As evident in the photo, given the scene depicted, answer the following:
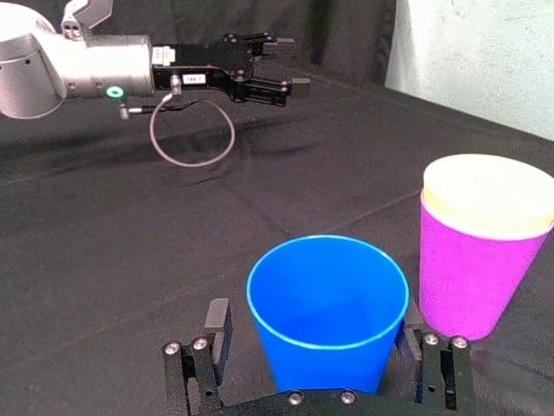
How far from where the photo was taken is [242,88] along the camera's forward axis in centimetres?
37.2

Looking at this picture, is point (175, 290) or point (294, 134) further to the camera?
point (294, 134)

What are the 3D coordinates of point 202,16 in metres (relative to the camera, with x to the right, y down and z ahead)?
(-0.145, -0.373, 0.761)

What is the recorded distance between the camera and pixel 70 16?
324 millimetres

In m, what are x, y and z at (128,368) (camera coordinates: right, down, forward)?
(-0.084, 0.091, 0.222)

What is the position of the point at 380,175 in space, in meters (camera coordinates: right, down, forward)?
(0.106, -0.033, 0.397)

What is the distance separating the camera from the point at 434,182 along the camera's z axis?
0.632 feet

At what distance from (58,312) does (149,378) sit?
0.092 m

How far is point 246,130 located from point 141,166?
0.144 meters

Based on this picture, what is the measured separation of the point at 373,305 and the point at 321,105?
1.483 ft

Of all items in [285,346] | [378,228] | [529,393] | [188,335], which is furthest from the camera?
[378,228]

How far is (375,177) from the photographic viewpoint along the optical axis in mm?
393

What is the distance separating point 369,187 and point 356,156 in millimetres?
69

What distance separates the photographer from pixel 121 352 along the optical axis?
0.232 metres

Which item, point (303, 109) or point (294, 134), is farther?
point (303, 109)

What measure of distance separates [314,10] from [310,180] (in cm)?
59.8

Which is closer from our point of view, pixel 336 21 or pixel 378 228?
pixel 378 228

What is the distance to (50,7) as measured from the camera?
66.1 centimetres

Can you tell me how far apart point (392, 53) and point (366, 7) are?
0.208 metres

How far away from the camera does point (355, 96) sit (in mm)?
622

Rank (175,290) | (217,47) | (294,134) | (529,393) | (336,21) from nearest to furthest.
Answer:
(529,393), (175,290), (217,47), (294,134), (336,21)

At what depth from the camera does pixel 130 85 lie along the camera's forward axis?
36.4cm

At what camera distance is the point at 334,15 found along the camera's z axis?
0.855 m
